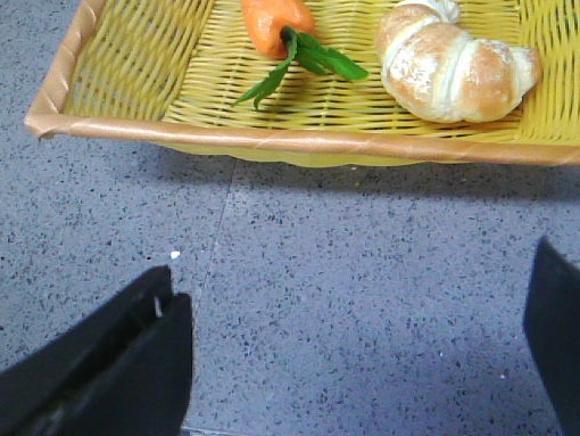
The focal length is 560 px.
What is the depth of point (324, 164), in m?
0.302
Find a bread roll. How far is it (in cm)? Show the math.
Pixel: (446, 76)
Opposite edges: (379, 25), (515, 106)
Span in the image = sqrt((515 - 379)^2 + (106 - 25)^2) = 158 px
True span: about 9.0 cm
Depth = focal length * true span / span in the image = 560 * 9.0 / 158 = 31.9 cm
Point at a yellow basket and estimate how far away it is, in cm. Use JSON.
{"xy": [156, 59], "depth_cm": 34.1}
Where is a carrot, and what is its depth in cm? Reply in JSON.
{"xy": [272, 6], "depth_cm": 33.6}
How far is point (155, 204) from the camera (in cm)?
33.2
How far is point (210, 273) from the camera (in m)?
0.309
